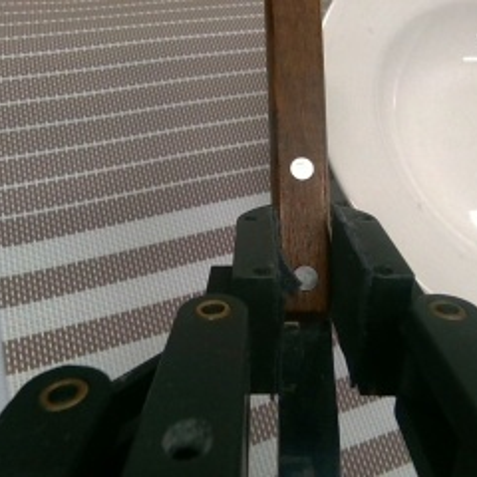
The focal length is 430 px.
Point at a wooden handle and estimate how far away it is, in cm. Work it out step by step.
Pixel: (303, 112)
Opposite edges: (273, 157), (324, 155)
Size in pixels = √((324 - 273)² + (157 - 155)²) = 51 px
Actual size ≈ 1.3 cm
Distance = focal length · actual size / size in pixels = 430 · 1.3 / 51 = 11.0 cm
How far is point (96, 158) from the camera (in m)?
0.177
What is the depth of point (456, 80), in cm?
21.2
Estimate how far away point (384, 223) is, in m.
0.148
